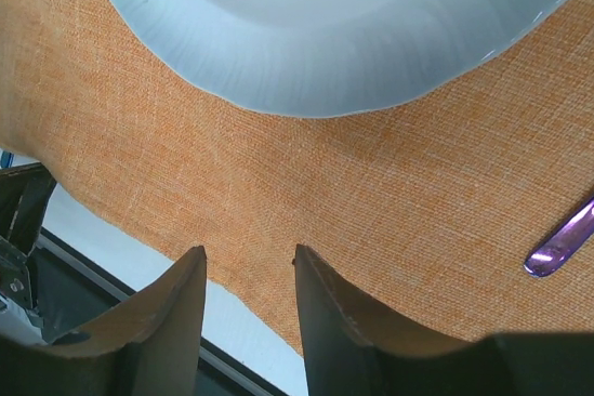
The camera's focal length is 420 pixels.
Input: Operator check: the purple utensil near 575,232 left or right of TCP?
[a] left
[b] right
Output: b
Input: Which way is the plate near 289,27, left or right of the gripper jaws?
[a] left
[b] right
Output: b
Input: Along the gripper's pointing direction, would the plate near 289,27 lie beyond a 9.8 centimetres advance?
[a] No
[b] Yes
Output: a
